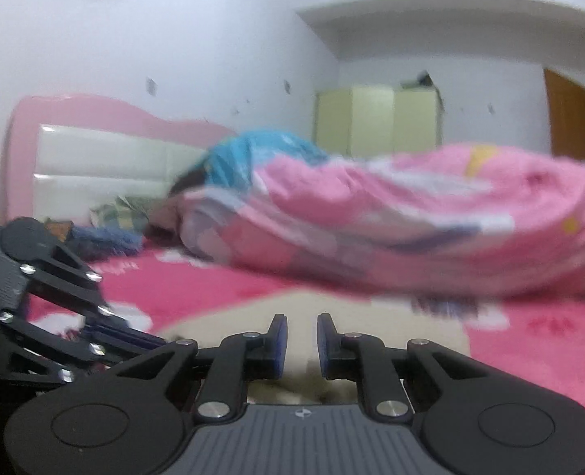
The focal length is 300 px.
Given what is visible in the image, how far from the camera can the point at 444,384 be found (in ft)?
0.195

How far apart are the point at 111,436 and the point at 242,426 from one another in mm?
26

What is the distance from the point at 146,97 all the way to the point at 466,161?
1.393 metres

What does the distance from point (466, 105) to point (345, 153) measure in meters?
1.249

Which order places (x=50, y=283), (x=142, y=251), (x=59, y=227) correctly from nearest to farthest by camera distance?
(x=50, y=283)
(x=59, y=227)
(x=142, y=251)

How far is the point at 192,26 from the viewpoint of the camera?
4.603 feet

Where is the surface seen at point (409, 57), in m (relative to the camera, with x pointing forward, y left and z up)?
(2.472, -1.124, 1.780)

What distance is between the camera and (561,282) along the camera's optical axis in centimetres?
47.5

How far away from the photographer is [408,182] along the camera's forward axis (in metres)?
0.611

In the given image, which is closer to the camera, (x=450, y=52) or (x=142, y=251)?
(x=142, y=251)

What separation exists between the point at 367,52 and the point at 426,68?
656mm

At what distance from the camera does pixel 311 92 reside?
2.540m

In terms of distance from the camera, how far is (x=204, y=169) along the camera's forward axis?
987 millimetres

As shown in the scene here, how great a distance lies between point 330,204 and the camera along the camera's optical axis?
22.29 inches

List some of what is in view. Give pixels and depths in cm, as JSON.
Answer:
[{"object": "pink headboard", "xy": [102, 140], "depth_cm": 105.4}, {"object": "pale wardrobe", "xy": [376, 119], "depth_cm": 233.3}, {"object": "bunched pink quilt", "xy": [429, 222], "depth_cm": 48.6}]

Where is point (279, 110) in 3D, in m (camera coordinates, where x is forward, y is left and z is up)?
(2.195, 0.103, 0.968)

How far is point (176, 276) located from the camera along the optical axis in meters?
0.575

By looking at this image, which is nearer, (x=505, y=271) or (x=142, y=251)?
(x=505, y=271)
